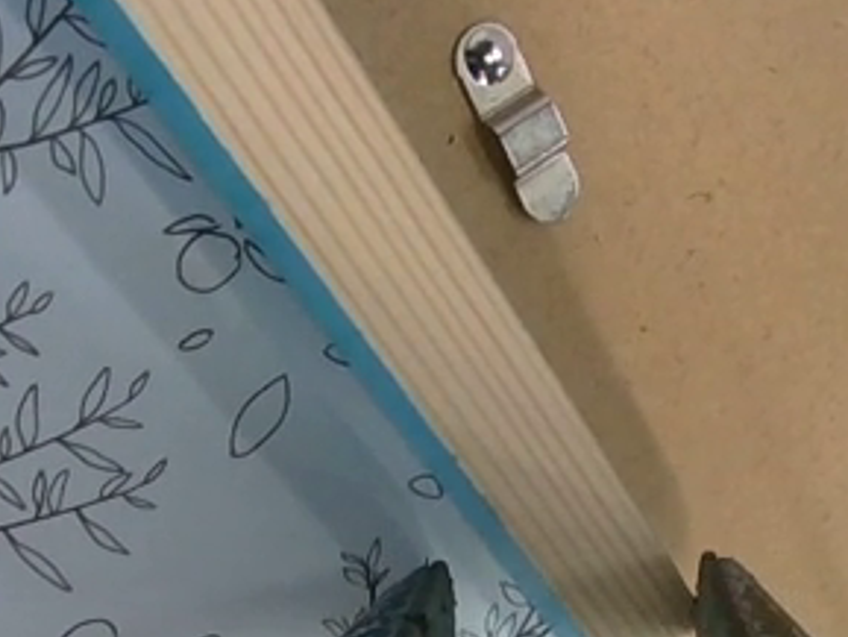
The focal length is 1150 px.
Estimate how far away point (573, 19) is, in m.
0.126
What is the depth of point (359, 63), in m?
0.115
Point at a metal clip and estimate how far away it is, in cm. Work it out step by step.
Pixel: (491, 68)
Endpoints: (475, 28), (567, 212)
Size in the image = √((567 - 475)² + (212 - 28)²) = 206 px
Real size ≈ 2.2 cm
Distance from the camera = focal length · real size / size in the image = 1150 · 2.2 / 206 = 12.3 cm
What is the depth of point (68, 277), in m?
0.116
